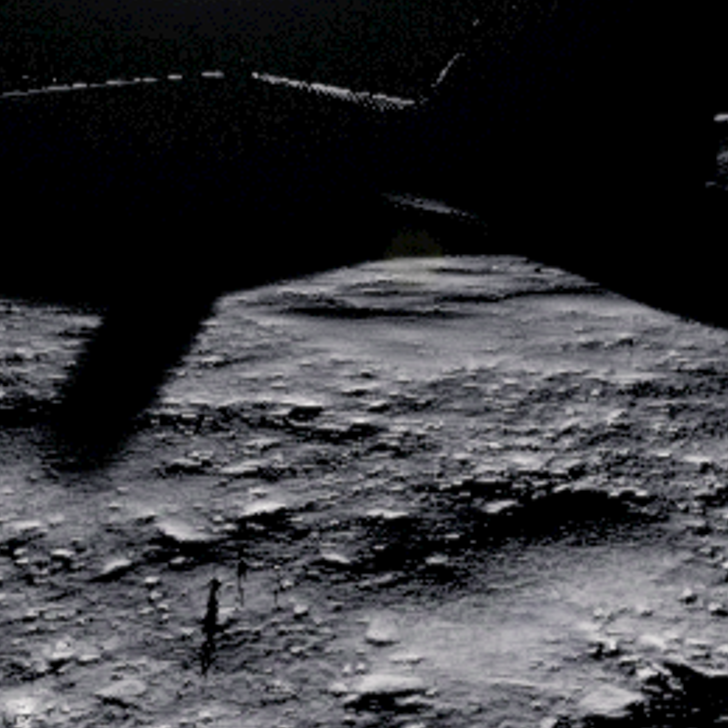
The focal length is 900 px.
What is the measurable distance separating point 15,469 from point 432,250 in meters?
5.85

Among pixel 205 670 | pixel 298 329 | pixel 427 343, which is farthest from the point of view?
pixel 298 329

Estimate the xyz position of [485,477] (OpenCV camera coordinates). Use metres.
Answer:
(0.42, 0.39, 2.93)

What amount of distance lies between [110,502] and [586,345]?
2783 mm

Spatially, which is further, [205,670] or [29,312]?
[29,312]

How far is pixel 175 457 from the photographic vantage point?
3.16 m

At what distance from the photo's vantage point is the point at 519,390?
3.90 meters

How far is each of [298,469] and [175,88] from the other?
14.3 metres

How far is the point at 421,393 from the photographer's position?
3.87 metres

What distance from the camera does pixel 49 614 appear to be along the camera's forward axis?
86.7 inches

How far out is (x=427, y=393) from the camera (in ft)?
12.7

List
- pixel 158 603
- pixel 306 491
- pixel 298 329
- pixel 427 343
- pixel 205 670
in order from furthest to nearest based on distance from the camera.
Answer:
pixel 298 329, pixel 427 343, pixel 306 491, pixel 158 603, pixel 205 670

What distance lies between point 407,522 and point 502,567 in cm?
38

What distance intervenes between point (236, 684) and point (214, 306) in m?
4.08

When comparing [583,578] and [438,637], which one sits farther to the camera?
[583,578]

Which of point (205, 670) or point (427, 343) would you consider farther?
point (427, 343)

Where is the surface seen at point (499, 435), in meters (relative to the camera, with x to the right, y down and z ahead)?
(0.53, 0.28, 3.33)

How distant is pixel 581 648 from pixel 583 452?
1.29m

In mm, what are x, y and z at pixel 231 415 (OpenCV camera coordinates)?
(-499, 220, 3602)

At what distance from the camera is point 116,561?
2.44 m

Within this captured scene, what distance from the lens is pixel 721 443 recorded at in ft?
10.5

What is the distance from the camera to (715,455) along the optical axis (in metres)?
3.09

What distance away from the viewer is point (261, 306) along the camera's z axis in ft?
19.0
